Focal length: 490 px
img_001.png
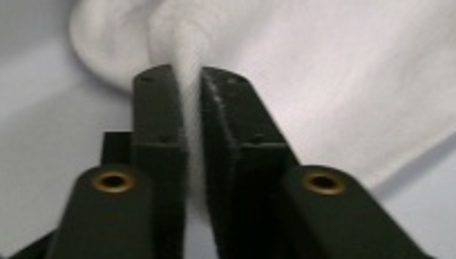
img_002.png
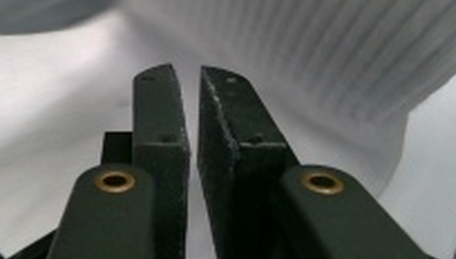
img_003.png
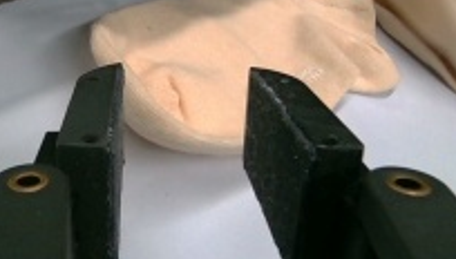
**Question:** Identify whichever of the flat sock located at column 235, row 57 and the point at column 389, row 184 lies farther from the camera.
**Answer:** the flat sock located at column 235, row 57

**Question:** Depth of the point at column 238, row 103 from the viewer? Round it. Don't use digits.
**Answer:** nineteen centimetres

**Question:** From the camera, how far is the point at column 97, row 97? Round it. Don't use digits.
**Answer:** nine centimetres

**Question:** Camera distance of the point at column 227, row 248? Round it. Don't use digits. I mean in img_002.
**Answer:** eight centimetres

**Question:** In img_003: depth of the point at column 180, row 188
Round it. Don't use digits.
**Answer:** sixteen centimetres

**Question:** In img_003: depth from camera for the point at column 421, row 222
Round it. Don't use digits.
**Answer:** seven centimetres

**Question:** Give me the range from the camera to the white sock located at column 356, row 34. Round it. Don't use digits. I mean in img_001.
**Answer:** seventeen centimetres

